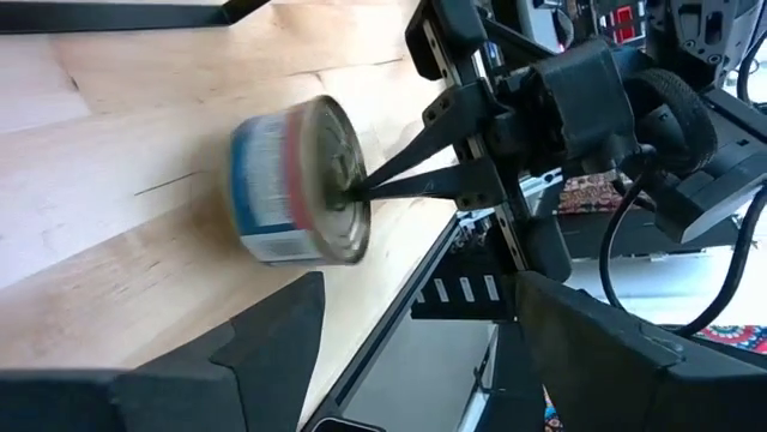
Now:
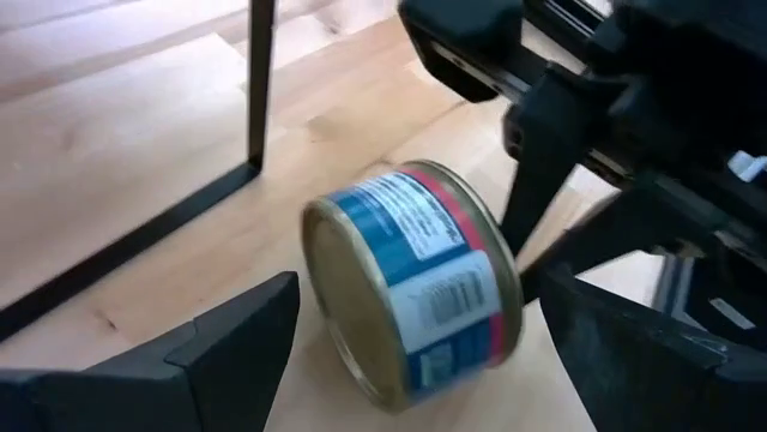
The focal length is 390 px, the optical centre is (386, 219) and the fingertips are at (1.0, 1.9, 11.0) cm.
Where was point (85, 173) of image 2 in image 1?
out of view
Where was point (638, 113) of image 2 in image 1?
[505, 125]
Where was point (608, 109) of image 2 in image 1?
[495, 116]
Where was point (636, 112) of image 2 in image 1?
[505, 124]
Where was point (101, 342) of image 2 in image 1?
[58, 94]
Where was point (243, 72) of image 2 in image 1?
out of view
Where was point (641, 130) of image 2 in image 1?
[502, 135]
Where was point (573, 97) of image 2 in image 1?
[482, 102]
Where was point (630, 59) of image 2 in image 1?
[515, 99]
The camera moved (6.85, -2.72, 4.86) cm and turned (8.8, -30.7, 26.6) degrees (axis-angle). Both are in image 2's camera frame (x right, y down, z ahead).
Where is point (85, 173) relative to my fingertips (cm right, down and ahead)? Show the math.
In image 1: out of view, so can't triangulate
Depth ~ 16.9 cm
Right of the camera ~ -13.3 cm
Down from the camera ~ -2.0 cm
From the fingertips = (right, down, depth) - fingertips = (-13.3, -2.0, 16.9) - (1.0, 1.9, 11.0) = (-14.3, -3.9, 5.9) cm
If I closed now, would that point be between the fingertips? no
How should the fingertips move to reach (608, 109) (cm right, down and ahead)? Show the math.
In image 1: (495, 116)
Lens distortion: small
Corrected for the turn = (495, 116) rotated by (-8.8, 30.7, -26.6) degrees = (698, 51)
Parallax in x = 698 - 608 = 90 px
Pixels from centre = 698 - 386 = 312 px
Depth = (focal length * move right - pixels from centre * move ahead) / parallax = (390 * 6.85 - 312 * 4.86) / 90 = (2671.5 - 1516.32) / 90 = 1155.18 / 90 = 12.8 cm
Right of the camera = (x - centre x) * depth / focal length = (608 - 386) * 12.8 / 390 = 7.3 cm
Down from the camera = (y - centre y) * depth / focal length = (109 - 219) * 12.8 / 390 = -3.6 cm
From the fingertips = (right, down, depth) - fingertips = (7.3, -3.6, 12.8) - (1.0, 1.9, 11.0) = (6.3, -5.5, 1.8) cm
If I closed now, would that point be between the fingertips? no
